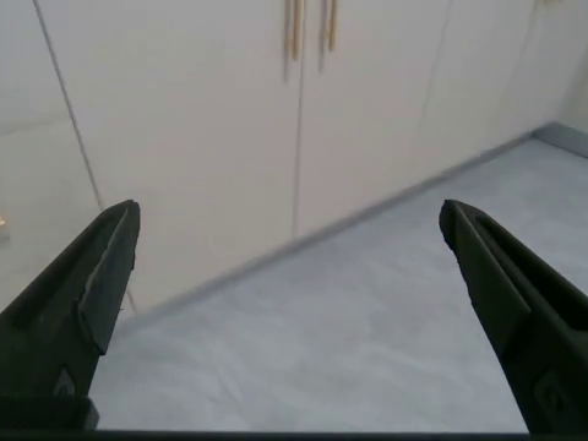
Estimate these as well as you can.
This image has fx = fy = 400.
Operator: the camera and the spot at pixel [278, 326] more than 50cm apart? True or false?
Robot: True
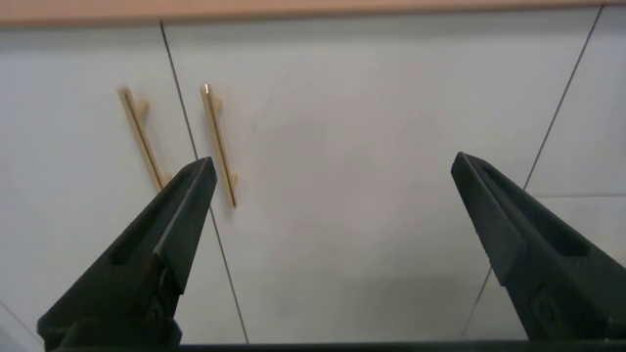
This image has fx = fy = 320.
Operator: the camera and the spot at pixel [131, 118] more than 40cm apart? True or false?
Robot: False
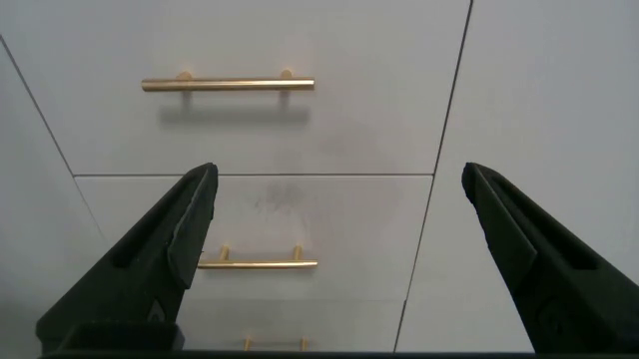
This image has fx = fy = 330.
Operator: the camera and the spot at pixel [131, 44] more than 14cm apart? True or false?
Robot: True
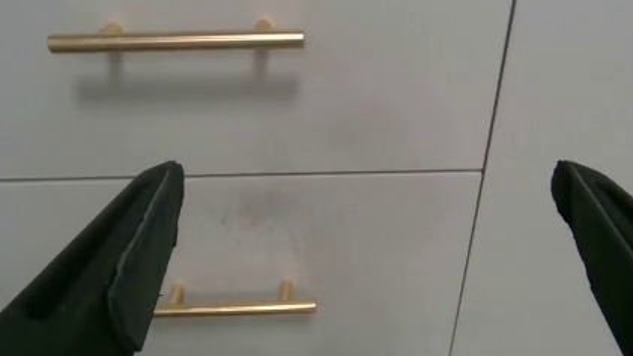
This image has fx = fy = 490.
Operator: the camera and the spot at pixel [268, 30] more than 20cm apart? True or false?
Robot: True
